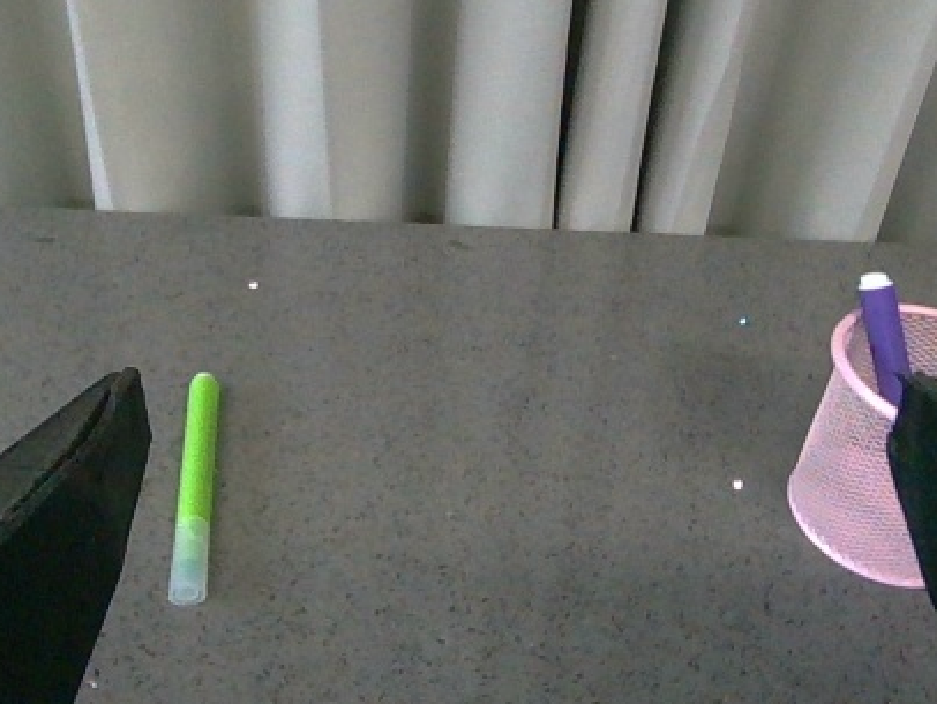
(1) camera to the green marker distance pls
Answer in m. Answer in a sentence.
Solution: From the lens, the green marker is about 0.448 m away.
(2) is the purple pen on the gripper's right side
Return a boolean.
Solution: true
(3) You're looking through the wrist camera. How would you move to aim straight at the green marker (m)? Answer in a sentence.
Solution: To line the gripper up with the green marker, it should move 0.119 m left and 0.256 m down.
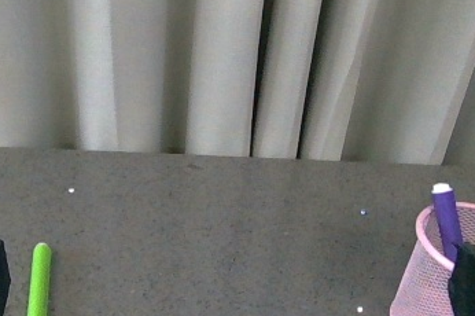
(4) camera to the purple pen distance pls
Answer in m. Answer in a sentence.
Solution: From the lens, the purple pen is about 0.408 m away.
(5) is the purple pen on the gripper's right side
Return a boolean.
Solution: true
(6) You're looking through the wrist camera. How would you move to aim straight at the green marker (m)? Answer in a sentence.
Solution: To line the gripper up with the green marker, it should move 0.119 m left and 0.256 m down.
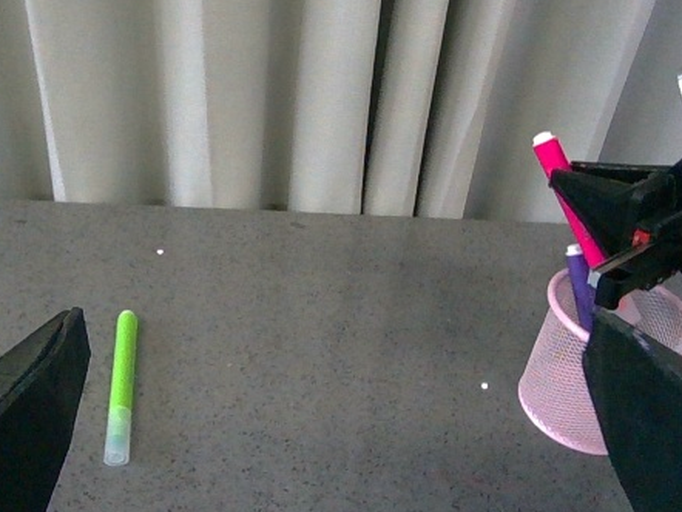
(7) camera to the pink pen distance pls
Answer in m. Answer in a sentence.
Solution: From the lens, the pink pen is about 0.332 m away.
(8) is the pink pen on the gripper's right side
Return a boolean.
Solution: true
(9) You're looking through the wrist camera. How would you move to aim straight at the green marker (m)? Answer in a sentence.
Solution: To line the gripper up with the green marker, it should move 0.116 m left and 0.258 m down.
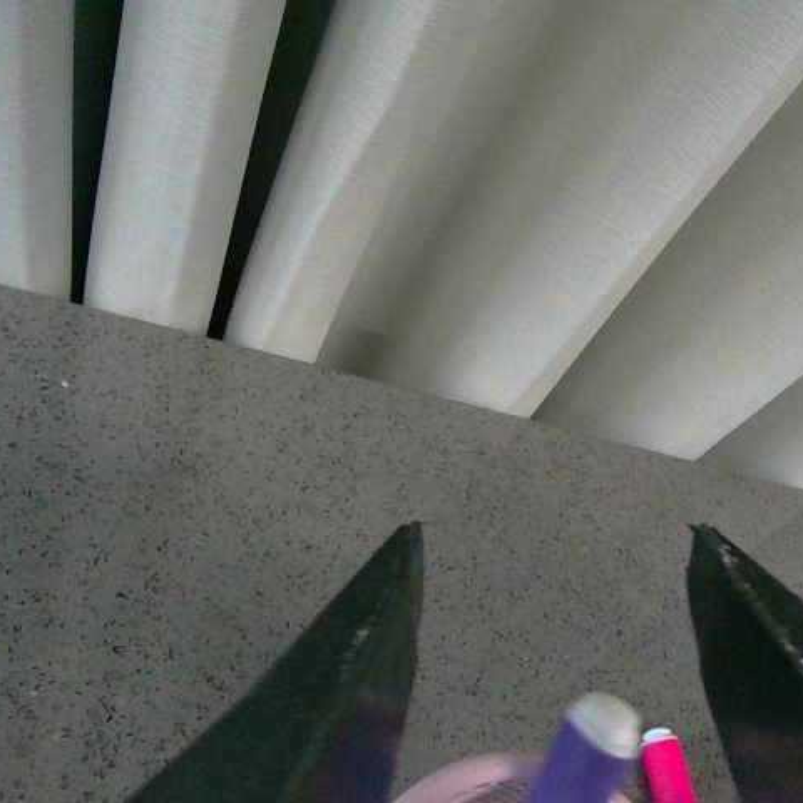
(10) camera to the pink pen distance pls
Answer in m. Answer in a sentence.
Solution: From the lens, the pink pen is about 0.265 m away.
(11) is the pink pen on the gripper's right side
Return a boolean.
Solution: true
